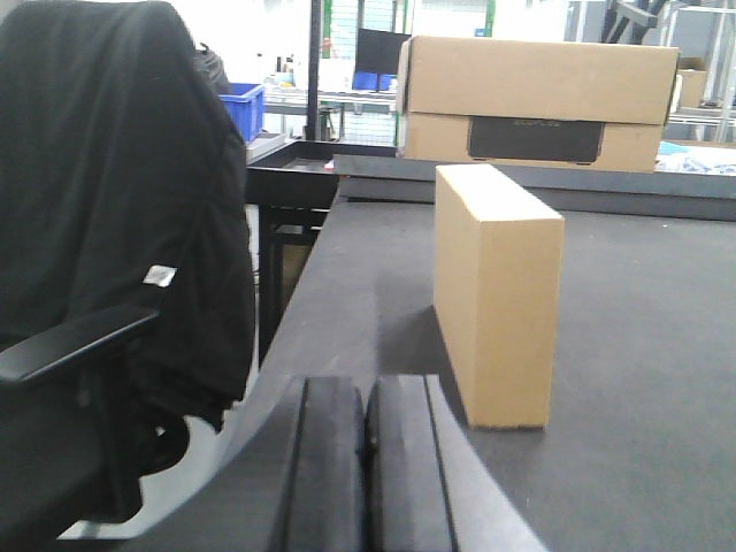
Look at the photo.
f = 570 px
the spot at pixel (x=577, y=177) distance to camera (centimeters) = 103.7
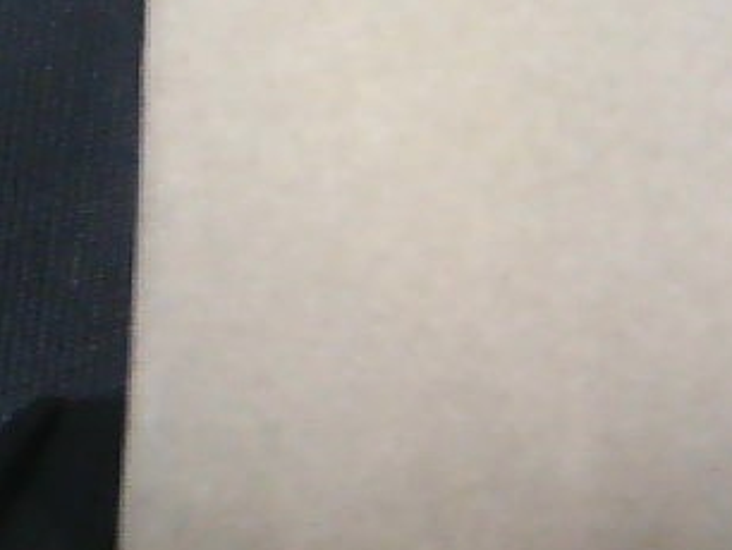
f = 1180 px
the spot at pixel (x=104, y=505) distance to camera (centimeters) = 8.9
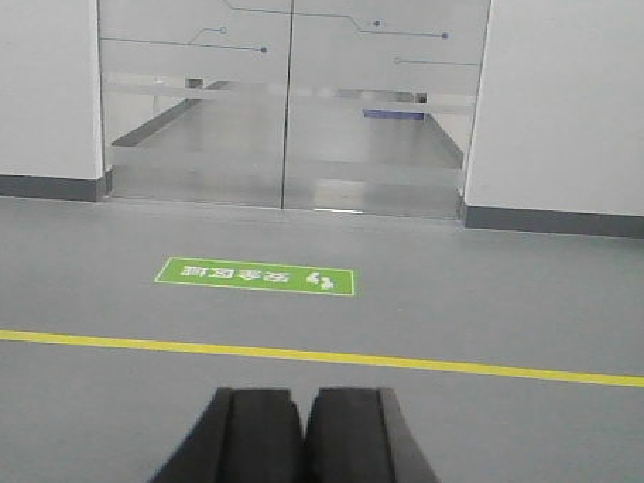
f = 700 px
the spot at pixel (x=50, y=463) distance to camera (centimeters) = 152.4
